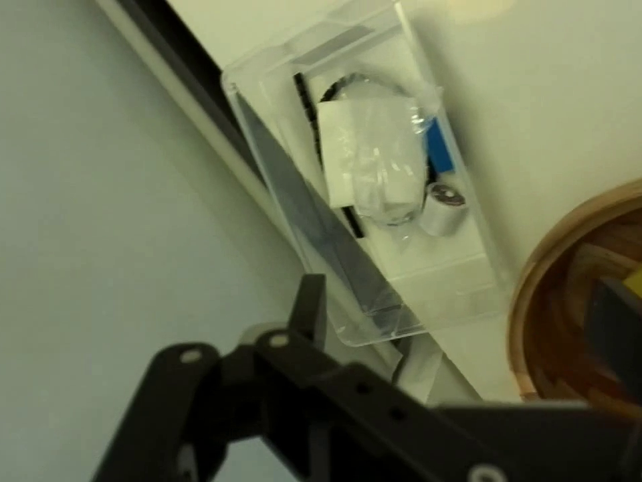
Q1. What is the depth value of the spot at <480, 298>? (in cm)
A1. 59.1 centimetres

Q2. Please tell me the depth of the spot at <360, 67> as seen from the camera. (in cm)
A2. 54.2 centimetres

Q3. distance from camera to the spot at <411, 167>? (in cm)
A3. 52.9 centimetres

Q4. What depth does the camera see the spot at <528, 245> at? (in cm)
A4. 54.7 centimetres

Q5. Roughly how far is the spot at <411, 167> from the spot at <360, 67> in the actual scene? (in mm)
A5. 125 millimetres

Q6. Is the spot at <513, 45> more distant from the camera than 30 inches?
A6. no

